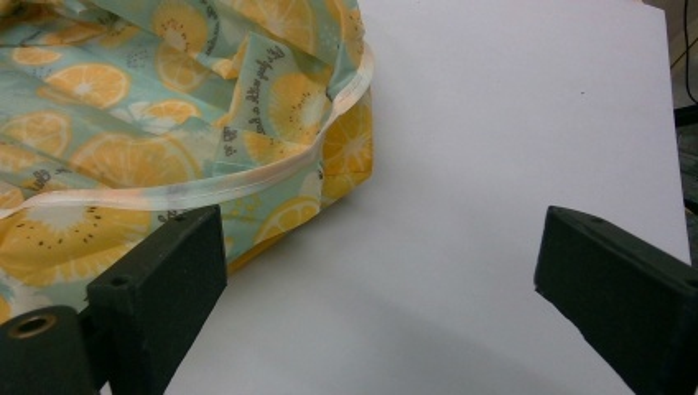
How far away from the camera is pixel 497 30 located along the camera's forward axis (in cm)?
28.1

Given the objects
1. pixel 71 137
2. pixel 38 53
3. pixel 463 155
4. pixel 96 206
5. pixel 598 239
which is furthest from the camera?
pixel 38 53

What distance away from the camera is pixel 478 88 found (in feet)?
0.781

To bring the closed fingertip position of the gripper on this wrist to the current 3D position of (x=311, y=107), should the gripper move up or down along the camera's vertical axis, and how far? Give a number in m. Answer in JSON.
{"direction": "up", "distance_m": 0.049}

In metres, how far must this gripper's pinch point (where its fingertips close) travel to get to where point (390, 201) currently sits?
0.071

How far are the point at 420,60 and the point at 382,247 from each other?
0.152 metres

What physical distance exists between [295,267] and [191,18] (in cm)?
15.6

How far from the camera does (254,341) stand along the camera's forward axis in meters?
0.141

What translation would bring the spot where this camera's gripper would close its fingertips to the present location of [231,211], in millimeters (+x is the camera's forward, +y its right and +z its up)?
(3, -47, 2)

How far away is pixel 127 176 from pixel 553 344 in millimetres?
183

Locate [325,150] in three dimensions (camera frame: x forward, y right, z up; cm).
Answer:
(15.3, -1.0, 2.0)

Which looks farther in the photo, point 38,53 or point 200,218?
point 38,53

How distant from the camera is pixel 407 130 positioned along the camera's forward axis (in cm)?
21.1

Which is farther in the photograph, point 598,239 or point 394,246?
point 394,246

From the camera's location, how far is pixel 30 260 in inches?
3.81

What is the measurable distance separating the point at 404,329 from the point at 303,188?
0.072m

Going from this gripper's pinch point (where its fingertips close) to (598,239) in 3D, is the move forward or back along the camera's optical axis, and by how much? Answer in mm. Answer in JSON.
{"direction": "back", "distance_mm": 36}

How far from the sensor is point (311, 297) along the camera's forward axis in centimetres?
15.2

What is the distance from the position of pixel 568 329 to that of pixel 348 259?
99mm

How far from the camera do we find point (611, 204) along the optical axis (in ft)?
0.621

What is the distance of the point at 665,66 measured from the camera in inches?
10.55

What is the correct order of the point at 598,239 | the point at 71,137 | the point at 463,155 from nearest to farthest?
the point at 598,239 → the point at 71,137 → the point at 463,155

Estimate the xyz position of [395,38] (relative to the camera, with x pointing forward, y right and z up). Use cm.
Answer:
(26.6, 3.5, 11.8)

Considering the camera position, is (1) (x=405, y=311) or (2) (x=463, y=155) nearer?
(1) (x=405, y=311)

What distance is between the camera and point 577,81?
9.83 inches

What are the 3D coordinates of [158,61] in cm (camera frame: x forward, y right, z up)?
(22.3, -11.9, 8.5)

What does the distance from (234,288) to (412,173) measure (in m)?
0.106
